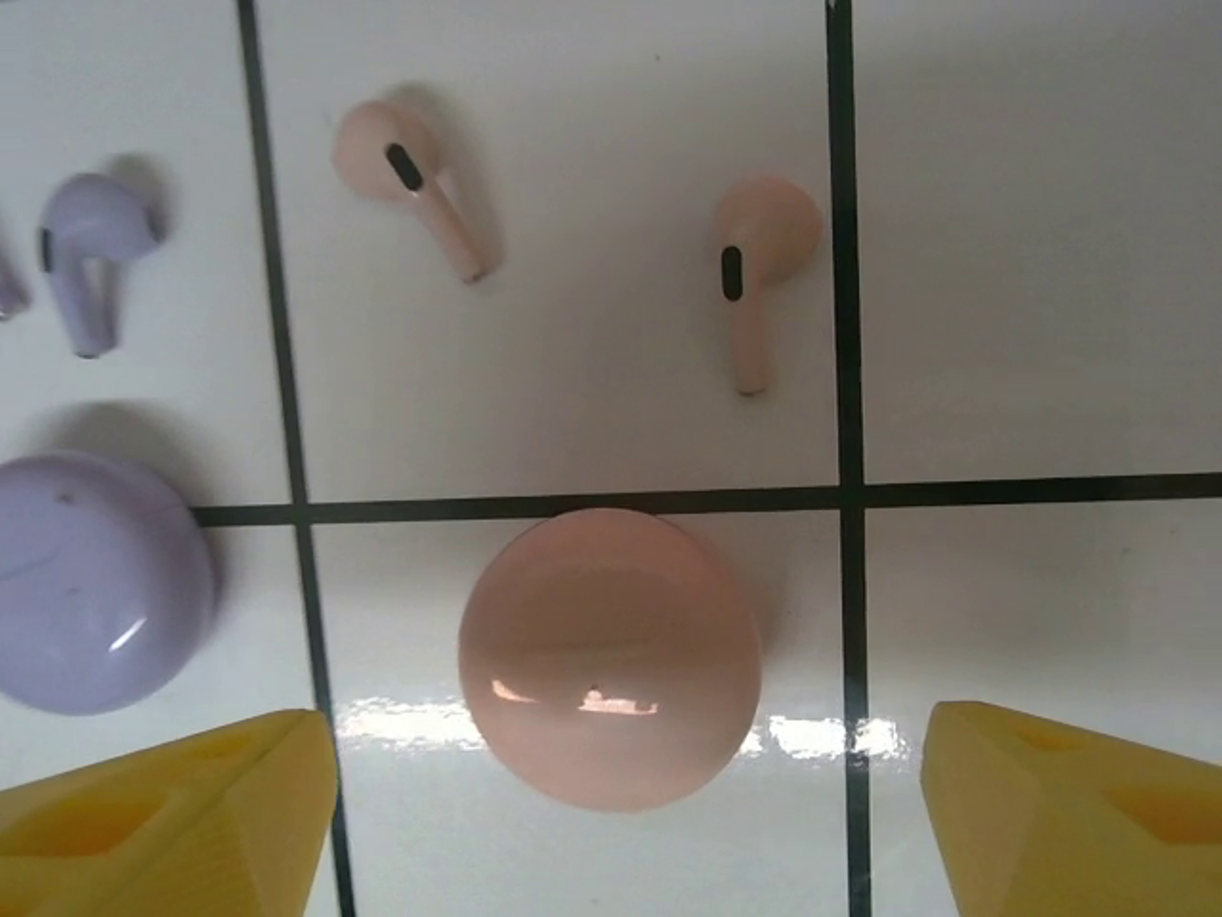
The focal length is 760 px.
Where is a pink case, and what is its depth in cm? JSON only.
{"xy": [611, 661], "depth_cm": 11.7}
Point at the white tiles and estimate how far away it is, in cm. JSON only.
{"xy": [573, 384], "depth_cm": 13.0}
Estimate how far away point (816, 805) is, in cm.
13.2
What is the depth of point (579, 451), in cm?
13.1
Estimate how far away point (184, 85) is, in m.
0.13
